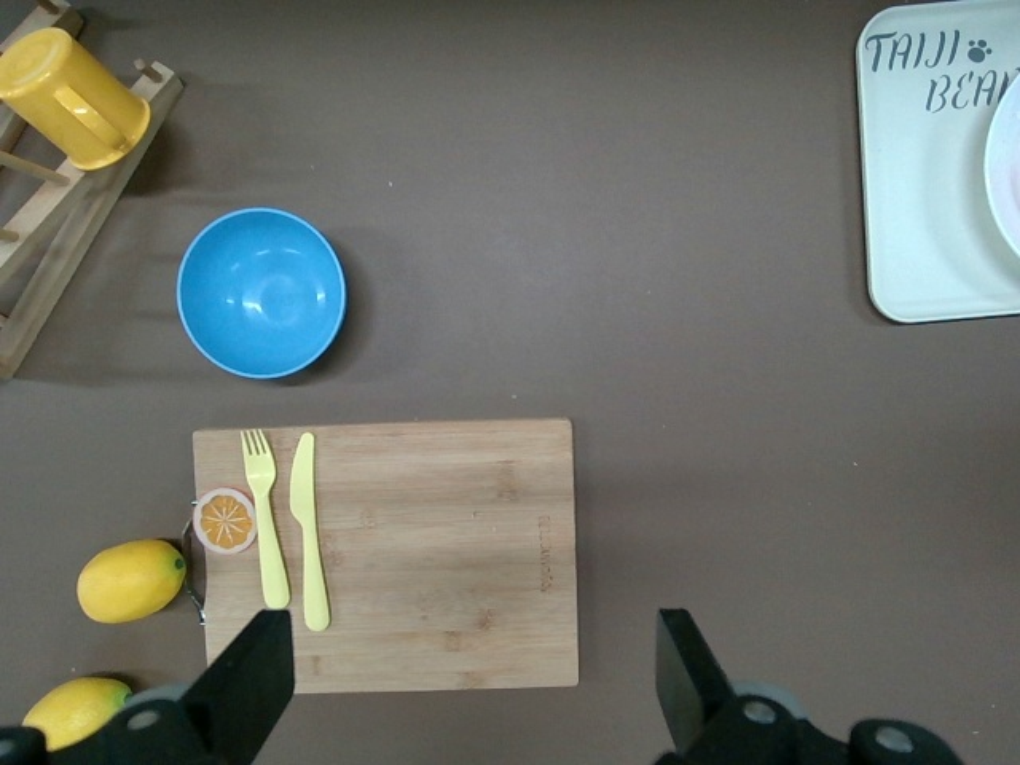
Prompt: need width of the orange slice
(in millimeters)
Response: 54 millimeters

Prompt: I'd like to know the width of the wooden cutting board. (in millimeters)
Response: 251 millimeters

Prompt: how far between the yellow toy knife at [303, 470] and the wooden cutting board at [448, 517]
(in millimeters)
Response: 131 millimeters

